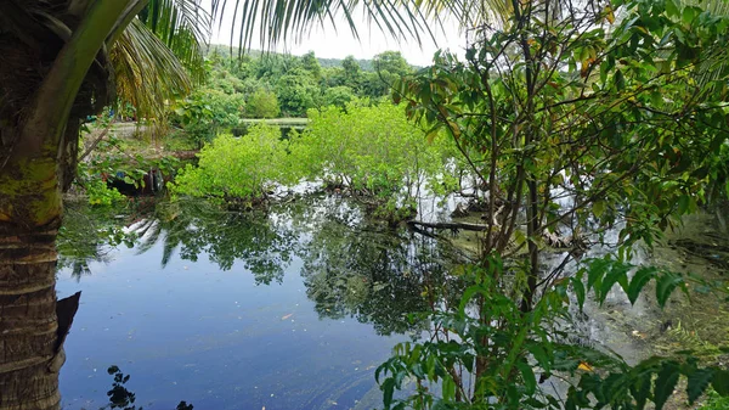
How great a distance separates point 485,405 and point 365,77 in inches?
1363

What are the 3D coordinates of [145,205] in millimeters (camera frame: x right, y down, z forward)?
(-5208, 0, 11727)

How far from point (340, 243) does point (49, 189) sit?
7012 mm

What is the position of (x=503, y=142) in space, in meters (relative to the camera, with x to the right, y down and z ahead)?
(0.53, -0.24, 1.88)

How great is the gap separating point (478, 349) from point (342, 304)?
5194mm

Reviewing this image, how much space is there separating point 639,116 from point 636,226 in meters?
0.41

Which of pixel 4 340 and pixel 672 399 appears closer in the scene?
pixel 4 340

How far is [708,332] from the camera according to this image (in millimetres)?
4723

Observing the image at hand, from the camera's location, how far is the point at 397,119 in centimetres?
946

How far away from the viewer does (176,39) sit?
3.47 metres

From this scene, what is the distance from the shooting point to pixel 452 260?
758 cm

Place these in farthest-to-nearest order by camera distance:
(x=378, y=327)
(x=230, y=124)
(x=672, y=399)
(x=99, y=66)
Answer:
(x=230, y=124) → (x=378, y=327) → (x=672, y=399) → (x=99, y=66)

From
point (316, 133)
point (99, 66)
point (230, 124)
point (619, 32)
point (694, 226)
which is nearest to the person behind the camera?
point (619, 32)

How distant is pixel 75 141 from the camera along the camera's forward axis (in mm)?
2160

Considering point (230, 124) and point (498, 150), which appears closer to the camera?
point (498, 150)

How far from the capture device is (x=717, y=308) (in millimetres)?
5277

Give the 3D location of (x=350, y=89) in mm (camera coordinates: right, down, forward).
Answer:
(-962, -7947, 34000)

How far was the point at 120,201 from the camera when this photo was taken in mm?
11734

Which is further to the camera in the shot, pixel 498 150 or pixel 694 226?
pixel 694 226

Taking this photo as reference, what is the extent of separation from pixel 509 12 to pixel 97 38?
67.9 inches

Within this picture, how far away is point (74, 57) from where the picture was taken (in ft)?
5.32

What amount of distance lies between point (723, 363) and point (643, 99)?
3177mm

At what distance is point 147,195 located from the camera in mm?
13234
